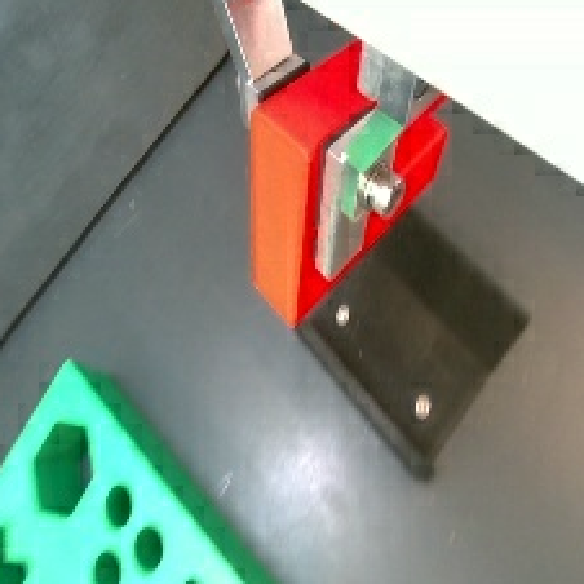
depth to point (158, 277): 365 millimeters
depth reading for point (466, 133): 340 millimeters
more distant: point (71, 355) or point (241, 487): point (71, 355)
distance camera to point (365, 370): 301 millimeters
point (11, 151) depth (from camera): 349 millimeters
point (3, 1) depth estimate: 327 millimeters
